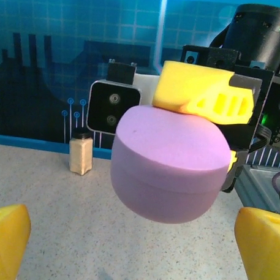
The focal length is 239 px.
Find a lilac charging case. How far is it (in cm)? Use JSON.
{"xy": [168, 163], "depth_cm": 7.1}
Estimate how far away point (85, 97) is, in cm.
66.9
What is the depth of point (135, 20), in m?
0.581
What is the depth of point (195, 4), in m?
0.552
